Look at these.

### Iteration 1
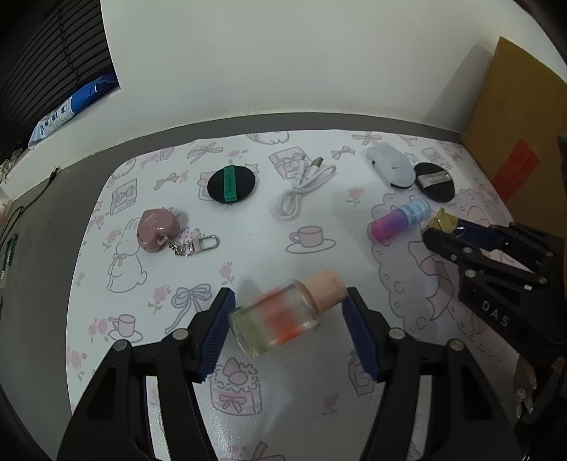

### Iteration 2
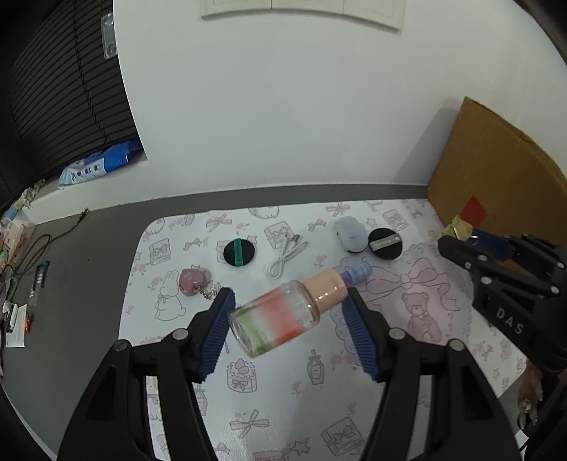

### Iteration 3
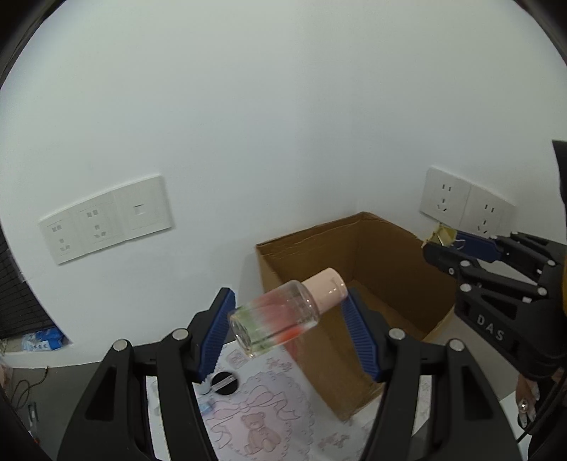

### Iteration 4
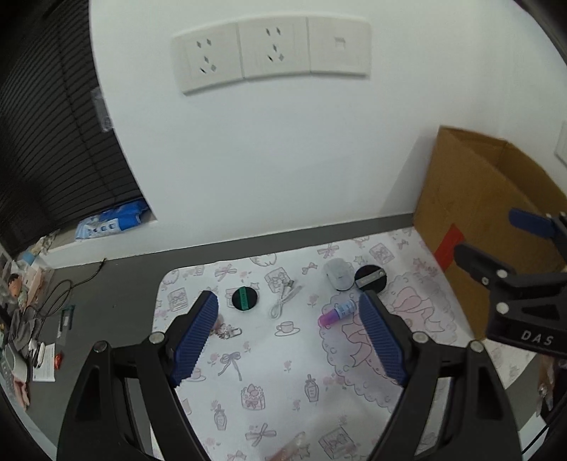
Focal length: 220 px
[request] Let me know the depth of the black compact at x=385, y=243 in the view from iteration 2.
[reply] 285 mm
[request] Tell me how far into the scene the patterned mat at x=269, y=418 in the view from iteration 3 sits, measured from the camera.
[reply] 288 mm
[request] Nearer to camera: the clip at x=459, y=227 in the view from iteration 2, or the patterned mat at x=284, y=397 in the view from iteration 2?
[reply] the clip
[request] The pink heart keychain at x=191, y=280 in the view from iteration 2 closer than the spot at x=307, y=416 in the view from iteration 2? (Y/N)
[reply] N
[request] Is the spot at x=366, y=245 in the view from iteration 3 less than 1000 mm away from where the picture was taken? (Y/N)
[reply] Y
